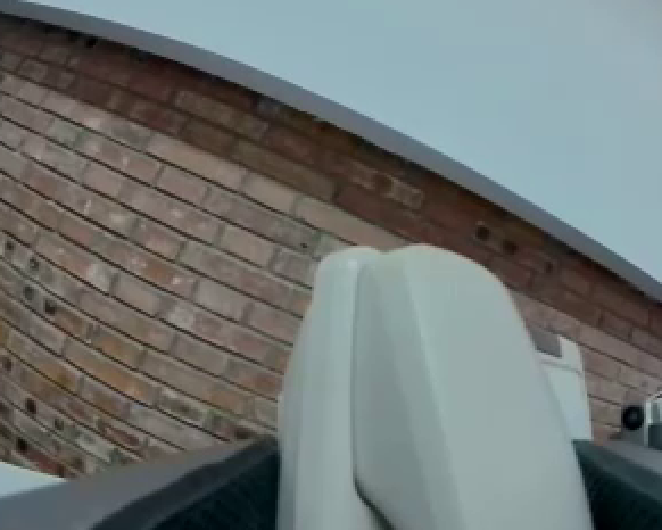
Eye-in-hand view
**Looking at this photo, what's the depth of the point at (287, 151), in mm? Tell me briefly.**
The z-distance from the camera to the point at (287, 151) is 709 millimeters.

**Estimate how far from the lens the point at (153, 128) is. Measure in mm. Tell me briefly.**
From where the picture was taken, the point at (153, 128) is about 717 millimeters away.

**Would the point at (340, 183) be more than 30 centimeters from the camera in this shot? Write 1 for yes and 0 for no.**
1

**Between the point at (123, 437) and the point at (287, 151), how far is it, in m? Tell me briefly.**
The point at (287, 151) and the point at (123, 437) sit about 0.685 meters from each other.

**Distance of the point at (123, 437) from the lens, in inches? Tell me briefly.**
In this image, the depth of the point at (123, 437) is roughly 26.1 inches.

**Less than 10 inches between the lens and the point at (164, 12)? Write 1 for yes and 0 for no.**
0

